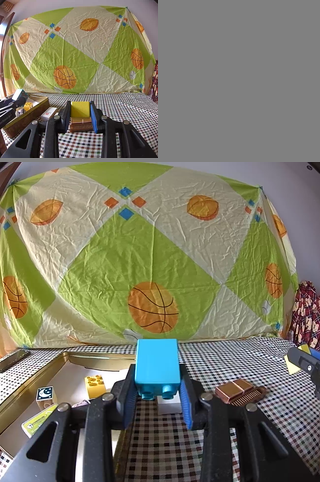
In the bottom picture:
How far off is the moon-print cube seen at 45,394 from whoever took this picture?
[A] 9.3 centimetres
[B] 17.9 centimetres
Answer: B
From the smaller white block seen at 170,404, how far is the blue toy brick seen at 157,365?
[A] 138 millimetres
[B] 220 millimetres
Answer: A
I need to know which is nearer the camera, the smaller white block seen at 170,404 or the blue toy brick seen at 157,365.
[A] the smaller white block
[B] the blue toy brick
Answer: B
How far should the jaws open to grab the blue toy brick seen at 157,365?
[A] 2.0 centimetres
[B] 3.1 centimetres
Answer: B
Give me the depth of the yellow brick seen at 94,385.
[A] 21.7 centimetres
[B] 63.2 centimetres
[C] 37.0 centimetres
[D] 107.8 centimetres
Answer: A
